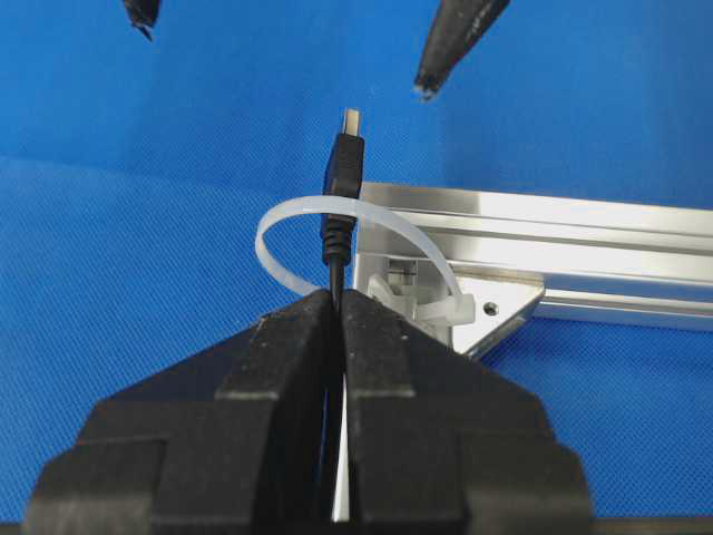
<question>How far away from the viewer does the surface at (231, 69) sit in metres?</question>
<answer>0.278 m</answer>
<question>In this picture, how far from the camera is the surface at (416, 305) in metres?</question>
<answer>0.195 m</answer>
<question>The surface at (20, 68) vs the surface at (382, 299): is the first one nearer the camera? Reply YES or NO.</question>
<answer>NO</answer>
